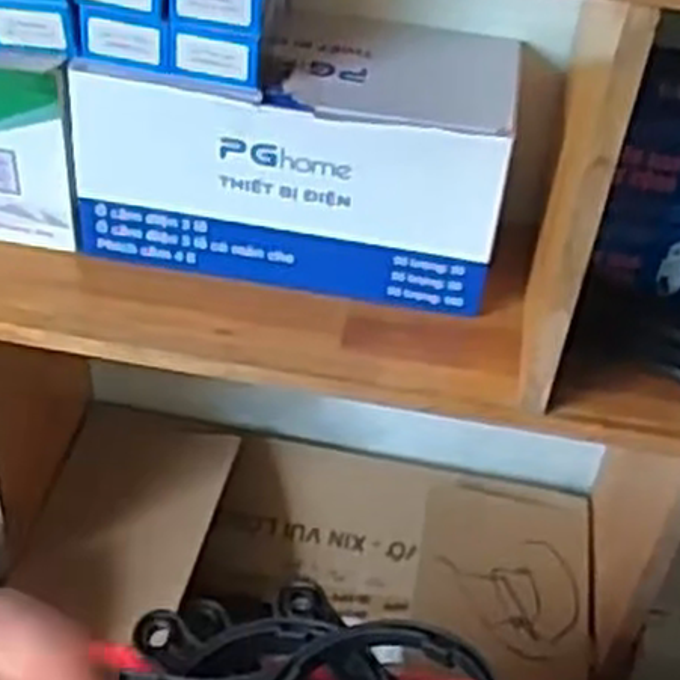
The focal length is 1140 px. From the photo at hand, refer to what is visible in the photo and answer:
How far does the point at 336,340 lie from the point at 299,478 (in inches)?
11.80

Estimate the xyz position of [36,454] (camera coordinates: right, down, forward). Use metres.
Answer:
(-0.262, 0.099, 0.991)

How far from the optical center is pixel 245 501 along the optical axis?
1.034 m

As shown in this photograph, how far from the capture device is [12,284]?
0.780 metres

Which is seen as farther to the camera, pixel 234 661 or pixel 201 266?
pixel 201 266

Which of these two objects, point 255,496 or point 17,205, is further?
point 255,496

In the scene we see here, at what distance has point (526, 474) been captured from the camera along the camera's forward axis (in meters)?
1.066

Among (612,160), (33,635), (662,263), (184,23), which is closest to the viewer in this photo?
(33,635)

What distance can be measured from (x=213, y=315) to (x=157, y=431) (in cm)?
29.5

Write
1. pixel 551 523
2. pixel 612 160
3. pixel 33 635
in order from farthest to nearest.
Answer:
pixel 551 523 > pixel 612 160 > pixel 33 635

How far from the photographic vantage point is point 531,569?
96.5 cm

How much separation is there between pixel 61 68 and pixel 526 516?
21.95 inches

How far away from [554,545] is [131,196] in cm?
47.9

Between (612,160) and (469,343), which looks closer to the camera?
(612,160)

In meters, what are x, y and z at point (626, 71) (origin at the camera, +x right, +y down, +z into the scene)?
(0.142, -0.133, 0.561)

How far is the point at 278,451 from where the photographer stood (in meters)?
1.047

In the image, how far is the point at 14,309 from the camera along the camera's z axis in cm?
76.2

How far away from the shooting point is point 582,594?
0.951 meters

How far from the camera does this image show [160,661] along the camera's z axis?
0.650 meters

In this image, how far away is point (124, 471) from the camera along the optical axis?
40.11 inches

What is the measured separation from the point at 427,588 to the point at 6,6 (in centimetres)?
54.4

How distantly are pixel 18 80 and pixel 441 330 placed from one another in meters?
0.322

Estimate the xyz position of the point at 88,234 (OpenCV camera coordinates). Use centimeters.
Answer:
(-17.5, -7.3, 79.2)
